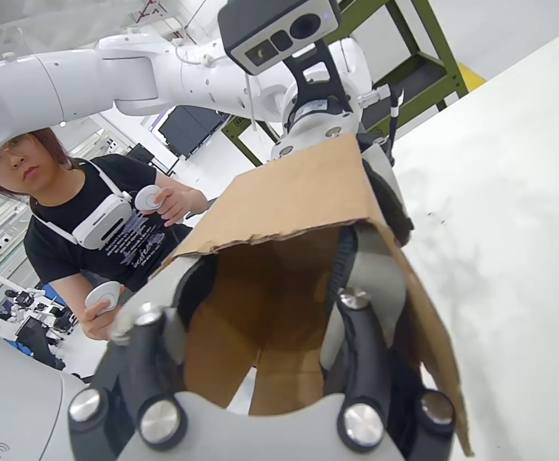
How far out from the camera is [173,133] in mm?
4273

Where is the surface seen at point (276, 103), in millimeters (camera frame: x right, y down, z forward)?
(-6, -143, 306)

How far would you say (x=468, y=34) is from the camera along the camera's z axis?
1.730 m

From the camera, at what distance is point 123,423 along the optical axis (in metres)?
0.061

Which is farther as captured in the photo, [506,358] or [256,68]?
[506,358]

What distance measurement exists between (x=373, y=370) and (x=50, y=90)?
1.561 feet

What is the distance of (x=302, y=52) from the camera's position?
20.5 centimetres

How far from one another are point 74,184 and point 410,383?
76.4 cm

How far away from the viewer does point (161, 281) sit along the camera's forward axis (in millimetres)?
92

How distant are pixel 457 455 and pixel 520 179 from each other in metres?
0.267

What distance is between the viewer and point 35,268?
2.024ft

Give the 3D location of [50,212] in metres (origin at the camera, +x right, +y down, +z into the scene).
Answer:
(-0.540, -0.043, 0.596)

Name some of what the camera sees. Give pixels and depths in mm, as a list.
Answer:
- carton [293,198]: 106 mm

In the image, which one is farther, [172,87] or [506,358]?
[172,87]

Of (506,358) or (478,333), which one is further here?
(478,333)

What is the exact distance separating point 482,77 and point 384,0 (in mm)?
1135

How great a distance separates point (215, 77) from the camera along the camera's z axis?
1.076ft

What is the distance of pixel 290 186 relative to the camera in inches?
4.52
